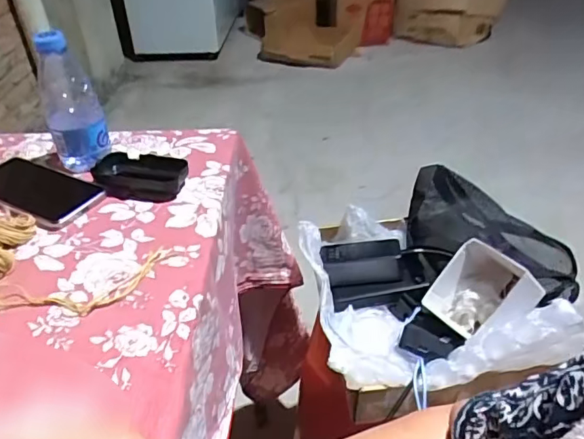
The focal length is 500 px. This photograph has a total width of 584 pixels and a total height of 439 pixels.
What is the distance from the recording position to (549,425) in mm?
264

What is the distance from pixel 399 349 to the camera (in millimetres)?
703

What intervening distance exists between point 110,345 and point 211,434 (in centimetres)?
19.9

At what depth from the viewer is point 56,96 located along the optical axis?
596 mm

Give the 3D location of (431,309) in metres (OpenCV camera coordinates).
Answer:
(0.202, 0.129, 0.732)

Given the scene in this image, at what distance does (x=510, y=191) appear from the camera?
5.767 ft

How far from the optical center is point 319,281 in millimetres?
755

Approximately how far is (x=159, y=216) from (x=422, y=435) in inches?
13.80

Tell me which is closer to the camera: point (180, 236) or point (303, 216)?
point (180, 236)

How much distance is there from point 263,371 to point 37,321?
2.179 ft

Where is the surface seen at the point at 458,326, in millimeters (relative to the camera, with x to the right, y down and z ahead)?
(238, 152, 723)

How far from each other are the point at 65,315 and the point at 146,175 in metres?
0.224

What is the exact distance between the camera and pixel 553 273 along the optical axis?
2.449 ft

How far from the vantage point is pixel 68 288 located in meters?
0.467

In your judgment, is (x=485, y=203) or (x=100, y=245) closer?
(x=100, y=245)

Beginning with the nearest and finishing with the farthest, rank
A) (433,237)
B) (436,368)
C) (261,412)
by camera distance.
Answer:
(436,368), (433,237), (261,412)

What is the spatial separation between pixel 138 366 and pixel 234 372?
244 mm

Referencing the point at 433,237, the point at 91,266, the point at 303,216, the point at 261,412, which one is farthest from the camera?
the point at 303,216

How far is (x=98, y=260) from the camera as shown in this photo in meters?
0.494

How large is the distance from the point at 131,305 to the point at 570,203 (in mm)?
1679

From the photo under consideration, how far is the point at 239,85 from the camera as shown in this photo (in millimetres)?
2882

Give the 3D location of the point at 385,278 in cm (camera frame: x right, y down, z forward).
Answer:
(14.8, 9.4, 80.2)

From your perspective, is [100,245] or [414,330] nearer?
[100,245]
